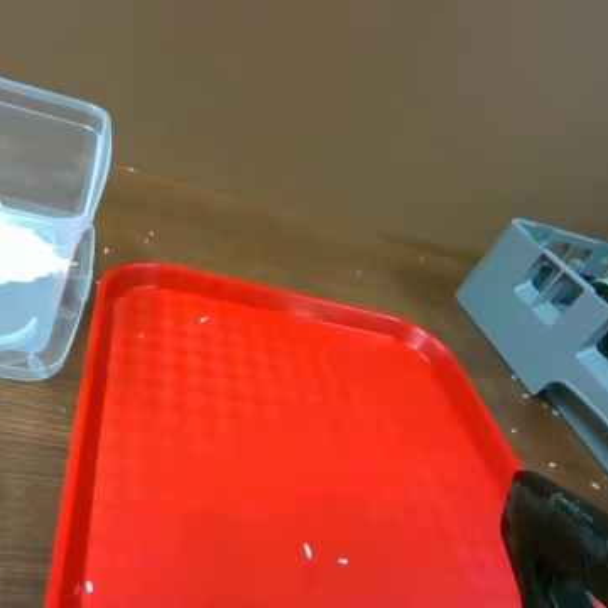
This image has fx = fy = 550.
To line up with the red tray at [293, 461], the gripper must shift right.
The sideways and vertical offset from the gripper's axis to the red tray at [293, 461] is 0.031 m to the right and 0.157 m down.
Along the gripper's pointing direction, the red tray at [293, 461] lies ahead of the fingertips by 0.184 m.
